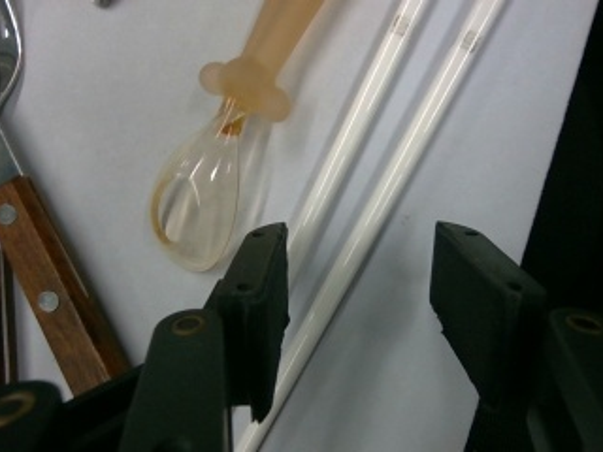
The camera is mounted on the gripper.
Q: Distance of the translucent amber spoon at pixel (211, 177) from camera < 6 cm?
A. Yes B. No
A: B
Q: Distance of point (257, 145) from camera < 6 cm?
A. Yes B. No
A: B
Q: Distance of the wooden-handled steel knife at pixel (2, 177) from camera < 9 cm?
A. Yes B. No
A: B
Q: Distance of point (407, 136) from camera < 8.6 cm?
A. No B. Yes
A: A
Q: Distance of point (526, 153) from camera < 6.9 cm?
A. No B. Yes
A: A
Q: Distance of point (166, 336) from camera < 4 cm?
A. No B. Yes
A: A
